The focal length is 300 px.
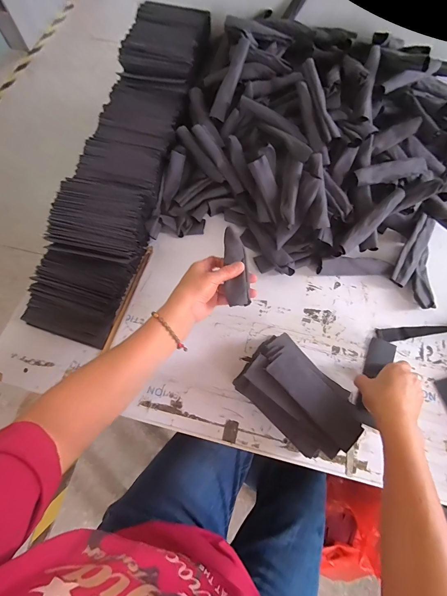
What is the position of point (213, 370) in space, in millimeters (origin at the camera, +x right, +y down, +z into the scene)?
(-17, 126, 513)

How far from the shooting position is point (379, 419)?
1.279ft

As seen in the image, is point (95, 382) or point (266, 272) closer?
point (95, 382)

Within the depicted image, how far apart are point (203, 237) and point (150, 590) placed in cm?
52.2

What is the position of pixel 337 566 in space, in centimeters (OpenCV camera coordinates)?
(33.1, 77.8, 85.7)

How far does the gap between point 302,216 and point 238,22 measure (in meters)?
0.43

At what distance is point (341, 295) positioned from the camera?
570 mm

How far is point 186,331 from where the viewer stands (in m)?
0.43

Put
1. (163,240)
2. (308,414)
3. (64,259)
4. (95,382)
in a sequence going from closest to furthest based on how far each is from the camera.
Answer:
(95,382)
(308,414)
(64,259)
(163,240)

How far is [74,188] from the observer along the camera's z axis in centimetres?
54.9

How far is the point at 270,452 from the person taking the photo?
0.47 m

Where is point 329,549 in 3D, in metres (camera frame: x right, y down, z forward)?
(0.319, 0.758, 0.891)

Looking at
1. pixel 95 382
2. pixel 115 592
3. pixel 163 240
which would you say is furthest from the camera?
pixel 163 240

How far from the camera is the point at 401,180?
598mm

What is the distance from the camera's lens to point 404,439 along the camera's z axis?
35.6 centimetres

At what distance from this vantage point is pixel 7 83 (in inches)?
78.85

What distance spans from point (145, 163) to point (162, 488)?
1.926 feet

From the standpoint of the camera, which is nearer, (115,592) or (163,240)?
(115,592)

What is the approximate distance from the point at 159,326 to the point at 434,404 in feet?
1.53

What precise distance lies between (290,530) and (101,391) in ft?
1.48

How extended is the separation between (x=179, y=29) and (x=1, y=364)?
822 mm

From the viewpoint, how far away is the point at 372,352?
526 millimetres

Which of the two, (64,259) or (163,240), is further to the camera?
(163,240)
